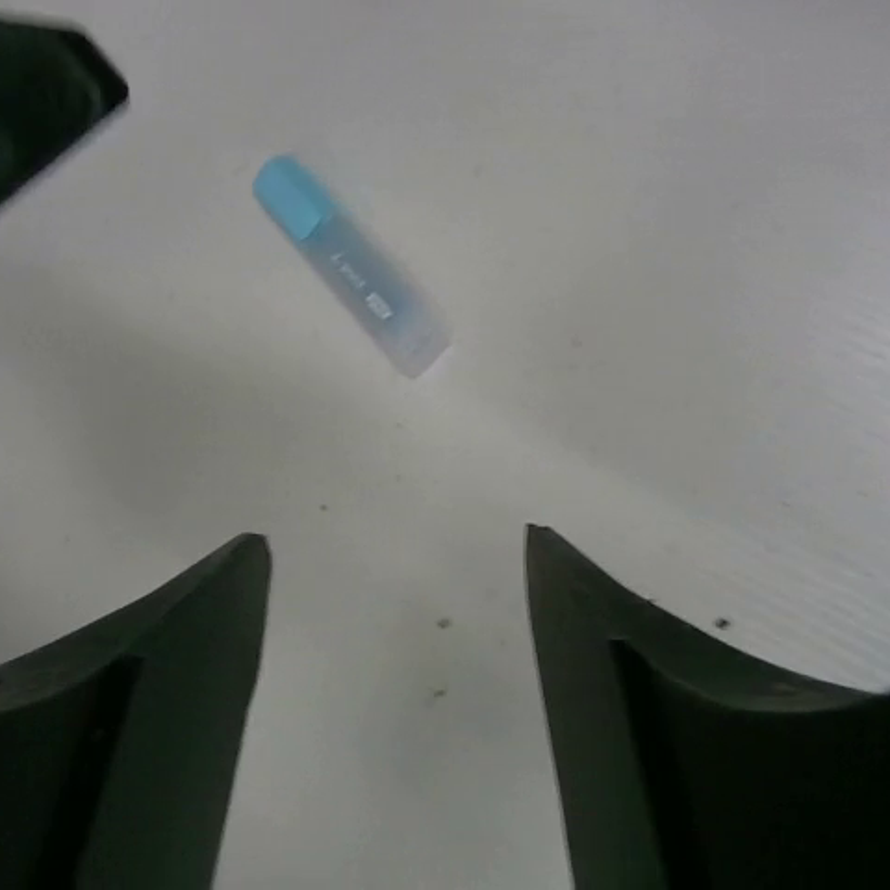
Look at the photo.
(1) Based on this wrist cam shot, is the light blue marker at 351,290 left of where the TCP is now?
1. Yes
2. No
Solution: 1. Yes
(2) Range to the light blue marker at 351,290?
1. 63.4 cm
2. 128.1 cm
3. 31.4 cm
Solution: 3. 31.4 cm
